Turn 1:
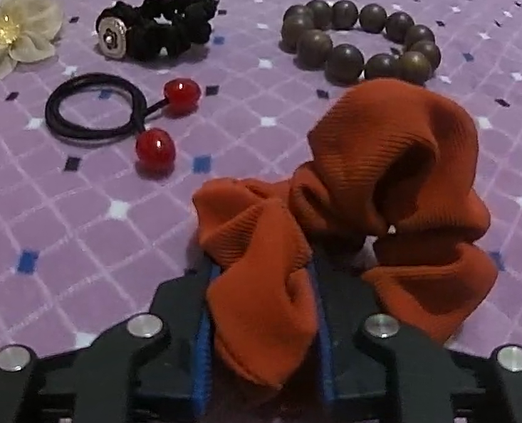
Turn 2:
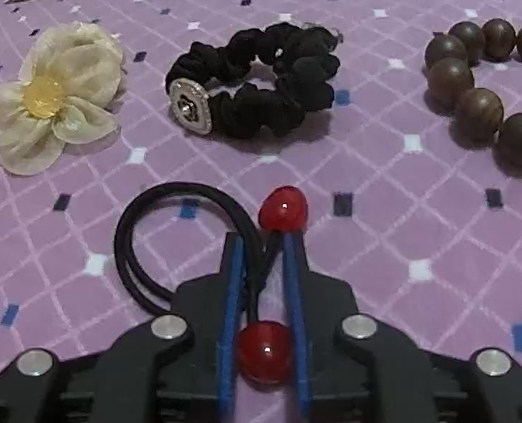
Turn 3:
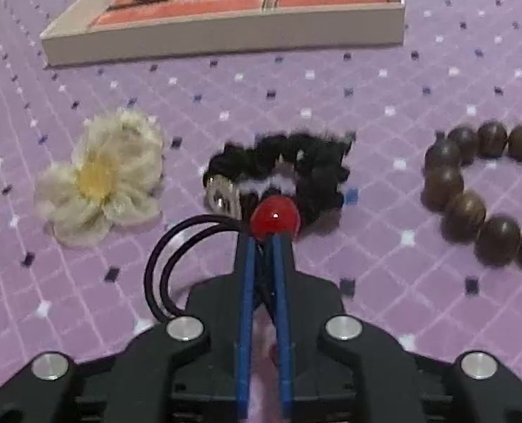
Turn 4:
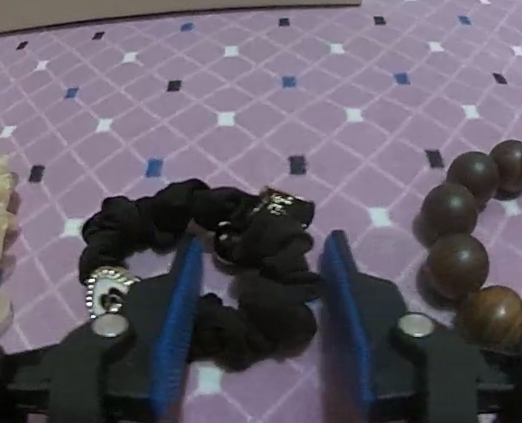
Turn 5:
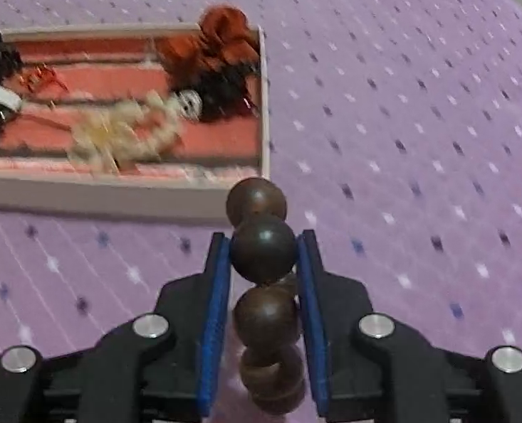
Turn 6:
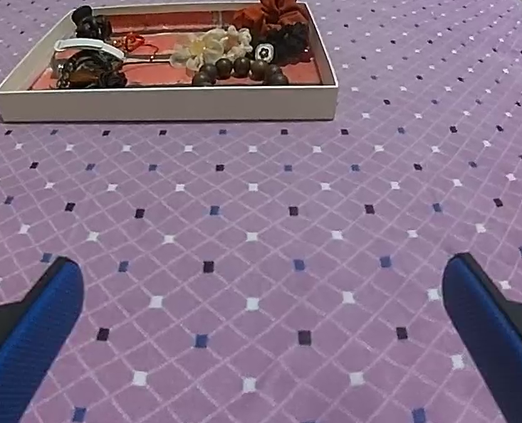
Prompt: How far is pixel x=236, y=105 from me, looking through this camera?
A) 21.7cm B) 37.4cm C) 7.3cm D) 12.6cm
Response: B

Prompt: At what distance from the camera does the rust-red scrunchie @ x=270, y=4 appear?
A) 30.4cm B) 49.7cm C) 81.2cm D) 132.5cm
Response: B

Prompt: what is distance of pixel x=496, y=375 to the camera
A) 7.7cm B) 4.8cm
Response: A

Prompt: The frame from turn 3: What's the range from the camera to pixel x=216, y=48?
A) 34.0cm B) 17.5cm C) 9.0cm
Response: A

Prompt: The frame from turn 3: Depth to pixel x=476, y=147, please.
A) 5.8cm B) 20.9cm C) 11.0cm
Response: B

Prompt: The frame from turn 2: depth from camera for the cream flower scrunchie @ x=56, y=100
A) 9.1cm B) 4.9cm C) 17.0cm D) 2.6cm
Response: C

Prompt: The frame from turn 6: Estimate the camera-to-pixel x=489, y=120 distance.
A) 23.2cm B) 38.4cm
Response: B

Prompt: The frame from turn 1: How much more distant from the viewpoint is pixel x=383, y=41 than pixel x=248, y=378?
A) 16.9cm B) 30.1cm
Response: A

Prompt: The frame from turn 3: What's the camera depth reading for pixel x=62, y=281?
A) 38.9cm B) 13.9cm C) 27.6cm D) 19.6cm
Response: D

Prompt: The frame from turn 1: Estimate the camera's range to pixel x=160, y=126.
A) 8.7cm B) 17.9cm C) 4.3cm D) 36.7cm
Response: B

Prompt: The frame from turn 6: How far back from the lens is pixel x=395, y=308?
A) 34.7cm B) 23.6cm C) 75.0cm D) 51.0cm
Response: B

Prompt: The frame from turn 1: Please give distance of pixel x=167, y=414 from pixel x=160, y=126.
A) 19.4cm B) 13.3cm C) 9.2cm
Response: B

